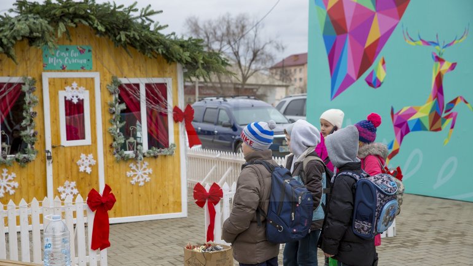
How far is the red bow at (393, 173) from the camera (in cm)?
689.6
